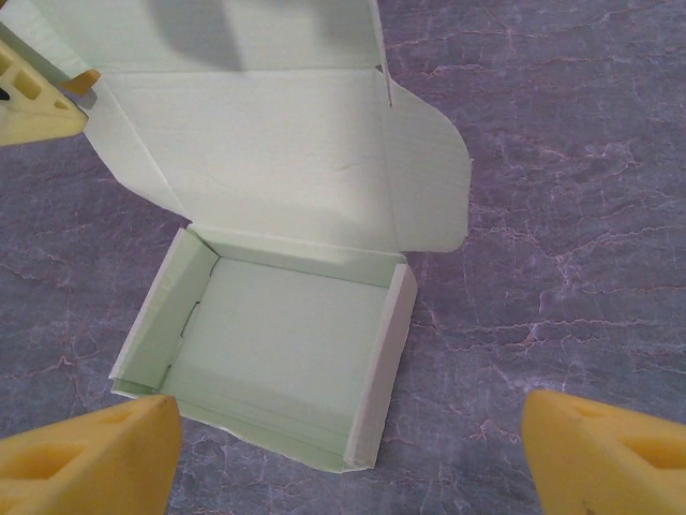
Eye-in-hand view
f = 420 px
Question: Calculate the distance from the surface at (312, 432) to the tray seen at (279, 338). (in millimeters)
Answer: ~60 millimetres.

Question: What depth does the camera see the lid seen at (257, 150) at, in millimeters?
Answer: ~190 millimetres.

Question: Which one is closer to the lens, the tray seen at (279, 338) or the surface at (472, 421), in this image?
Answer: The surface at (472, 421).

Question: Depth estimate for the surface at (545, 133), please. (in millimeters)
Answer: ~279 millimetres.

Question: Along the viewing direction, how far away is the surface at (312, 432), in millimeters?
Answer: ~231 millimetres.

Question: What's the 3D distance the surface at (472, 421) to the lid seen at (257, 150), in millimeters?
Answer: ~170 millimetres.

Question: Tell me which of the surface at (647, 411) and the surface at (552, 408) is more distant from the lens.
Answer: The surface at (647, 411).

